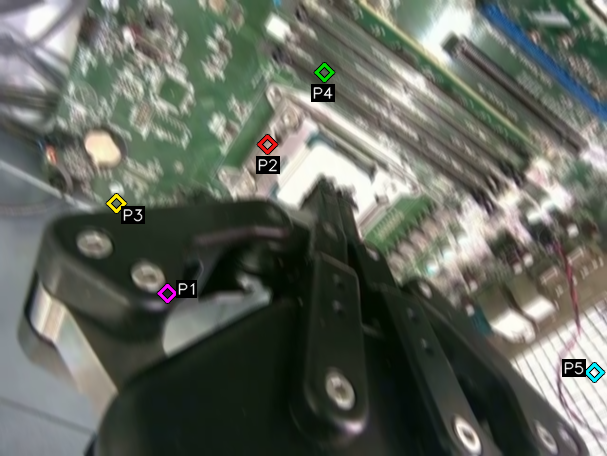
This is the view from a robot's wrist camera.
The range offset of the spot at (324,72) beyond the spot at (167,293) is 11.6 centimeters.
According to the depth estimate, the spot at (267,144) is 20.1 centimeters from the camera.
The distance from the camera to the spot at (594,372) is 19.6 centimeters.
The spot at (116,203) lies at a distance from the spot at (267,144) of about 10.8 centimeters.
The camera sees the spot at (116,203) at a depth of 23.5 centimeters.
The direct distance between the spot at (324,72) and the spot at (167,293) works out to 15.0 centimeters.
